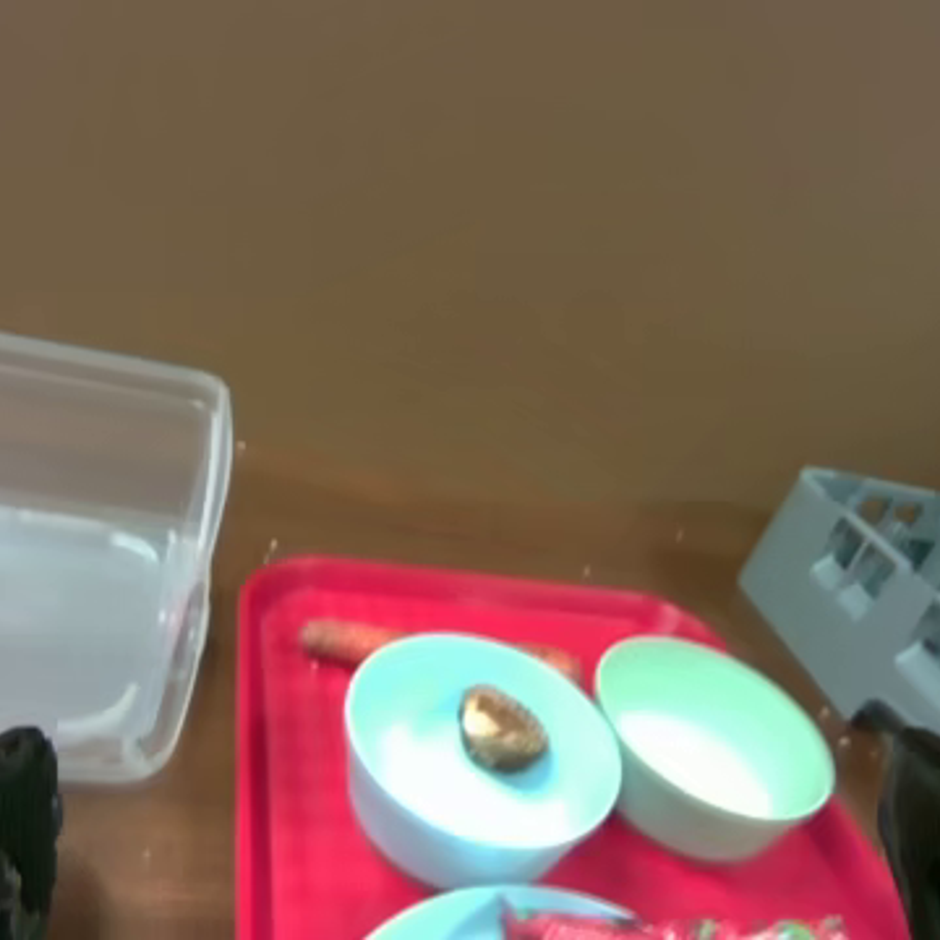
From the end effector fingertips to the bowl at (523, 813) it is 30cm.
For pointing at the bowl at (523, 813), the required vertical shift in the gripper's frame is down.
